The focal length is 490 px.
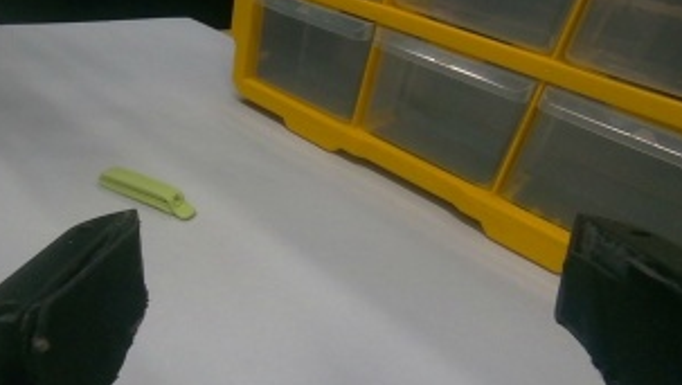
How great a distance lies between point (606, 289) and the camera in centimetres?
7.9

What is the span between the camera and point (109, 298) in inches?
3.03

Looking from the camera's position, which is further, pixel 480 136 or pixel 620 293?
pixel 480 136

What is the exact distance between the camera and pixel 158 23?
0.643 m

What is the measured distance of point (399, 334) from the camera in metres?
0.244

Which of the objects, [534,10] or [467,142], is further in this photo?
[467,142]

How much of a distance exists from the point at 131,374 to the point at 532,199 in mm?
263

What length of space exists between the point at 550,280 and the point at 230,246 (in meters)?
0.199

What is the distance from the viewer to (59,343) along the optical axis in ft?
0.207

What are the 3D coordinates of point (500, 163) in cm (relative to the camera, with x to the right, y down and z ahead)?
(10.6, -1.9, 33.7)

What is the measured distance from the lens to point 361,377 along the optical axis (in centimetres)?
21.6

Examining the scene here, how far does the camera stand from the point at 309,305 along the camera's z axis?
0.813 ft

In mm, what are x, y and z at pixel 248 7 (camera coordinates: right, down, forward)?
(-79, -157, 416)

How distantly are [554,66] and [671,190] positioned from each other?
9.4cm

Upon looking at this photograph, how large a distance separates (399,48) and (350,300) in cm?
18.3

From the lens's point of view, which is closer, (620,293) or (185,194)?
(620,293)

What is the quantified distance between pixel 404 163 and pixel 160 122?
0.198 metres

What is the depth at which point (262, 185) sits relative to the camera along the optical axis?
13.38 inches

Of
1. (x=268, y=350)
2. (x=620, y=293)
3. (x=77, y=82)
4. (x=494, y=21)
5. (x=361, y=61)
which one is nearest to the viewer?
(x=620, y=293)

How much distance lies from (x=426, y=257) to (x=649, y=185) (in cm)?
13.0

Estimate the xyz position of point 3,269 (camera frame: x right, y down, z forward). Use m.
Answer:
(-0.163, 0.037, 0.221)

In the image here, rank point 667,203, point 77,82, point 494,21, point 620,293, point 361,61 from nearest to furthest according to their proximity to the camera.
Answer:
point 620,293 → point 667,203 → point 494,21 → point 361,61 → point 77,82

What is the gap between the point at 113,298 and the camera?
0.258ft
